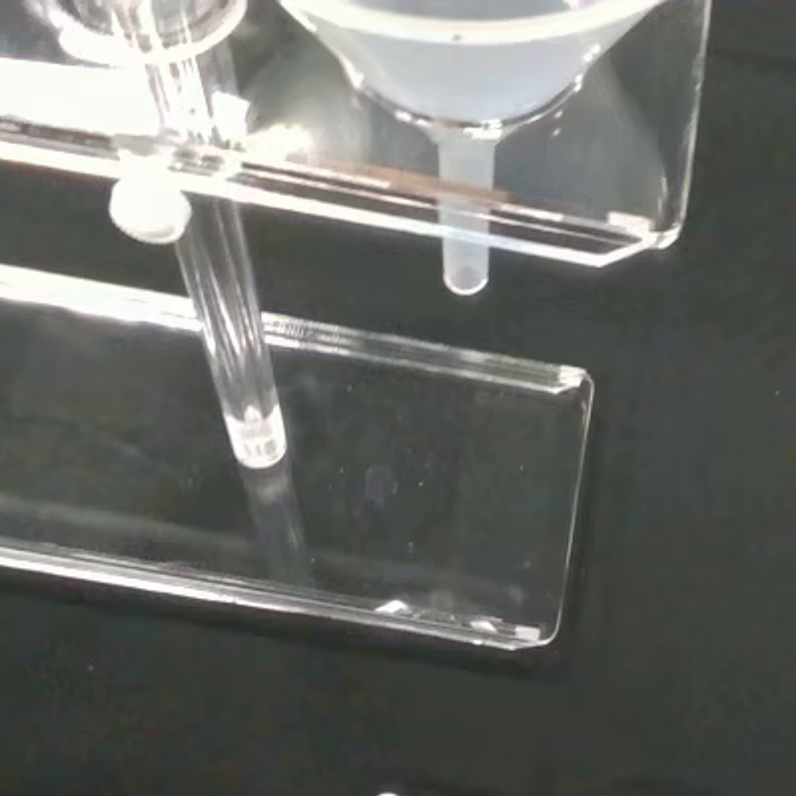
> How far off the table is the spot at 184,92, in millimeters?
182
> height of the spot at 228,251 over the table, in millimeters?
111
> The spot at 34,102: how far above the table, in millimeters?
182
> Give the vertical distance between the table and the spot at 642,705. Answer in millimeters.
0
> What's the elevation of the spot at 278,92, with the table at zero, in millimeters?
183
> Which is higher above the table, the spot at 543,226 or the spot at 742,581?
spot at 543,226
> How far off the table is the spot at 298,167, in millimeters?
182
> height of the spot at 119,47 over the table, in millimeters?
184
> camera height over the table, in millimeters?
345
